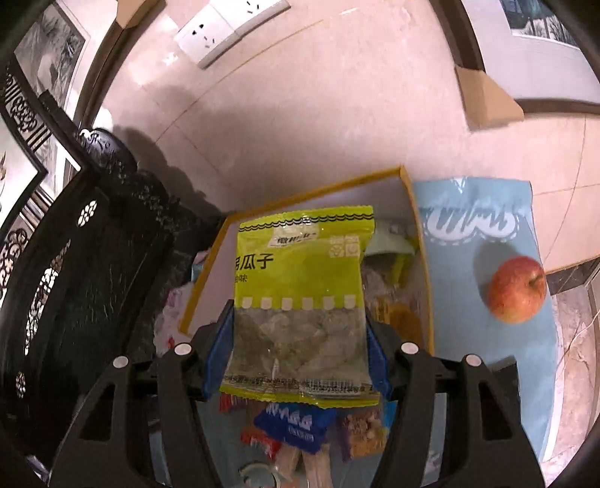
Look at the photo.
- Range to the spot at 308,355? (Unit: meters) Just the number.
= 0.091
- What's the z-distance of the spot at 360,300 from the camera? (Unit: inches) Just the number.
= 3.7
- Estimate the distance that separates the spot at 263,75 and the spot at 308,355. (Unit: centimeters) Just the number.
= 35.0
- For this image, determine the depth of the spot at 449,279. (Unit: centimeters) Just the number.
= 25.7
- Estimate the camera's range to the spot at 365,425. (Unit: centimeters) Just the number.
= 19.6
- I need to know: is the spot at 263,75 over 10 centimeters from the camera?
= yes
